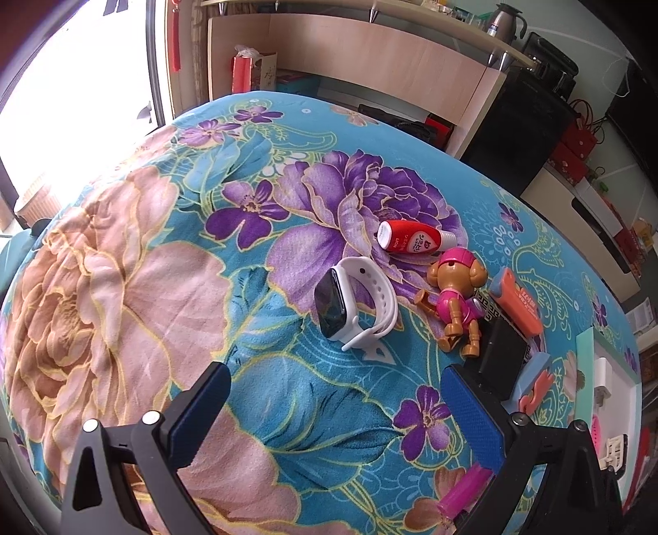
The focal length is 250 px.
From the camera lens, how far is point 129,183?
17.1 centimetres

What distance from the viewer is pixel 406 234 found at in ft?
0.61

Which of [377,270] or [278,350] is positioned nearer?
[278,350]

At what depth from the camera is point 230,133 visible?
0.24 metres

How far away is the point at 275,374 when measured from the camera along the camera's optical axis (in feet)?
0.45

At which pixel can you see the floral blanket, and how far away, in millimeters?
(123, 255), 145 millimeters

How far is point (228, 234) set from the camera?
176 mm

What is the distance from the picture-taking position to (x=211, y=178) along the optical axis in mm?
196

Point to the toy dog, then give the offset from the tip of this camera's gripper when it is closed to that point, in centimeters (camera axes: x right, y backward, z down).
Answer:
[455,303], offset (8.2, -2.6, -2.6)

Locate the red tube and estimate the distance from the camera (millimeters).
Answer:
(413, 240), 190 millimeters

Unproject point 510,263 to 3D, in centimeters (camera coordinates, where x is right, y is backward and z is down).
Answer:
(19.3, -22.6, -3.0)

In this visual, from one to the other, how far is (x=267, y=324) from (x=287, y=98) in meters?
0.36

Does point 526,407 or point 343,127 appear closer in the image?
point 526,407

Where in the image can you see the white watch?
[356, 303]

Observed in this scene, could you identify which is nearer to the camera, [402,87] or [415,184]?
[415,184]

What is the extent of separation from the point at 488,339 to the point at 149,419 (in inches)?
7.73

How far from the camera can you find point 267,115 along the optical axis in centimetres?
27.5

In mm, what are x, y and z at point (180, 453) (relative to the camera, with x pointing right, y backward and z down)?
(-49, -57, 52)

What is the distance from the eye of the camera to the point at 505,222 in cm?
25.5

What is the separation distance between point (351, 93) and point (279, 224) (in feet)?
5.13

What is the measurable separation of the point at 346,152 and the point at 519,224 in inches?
9.54
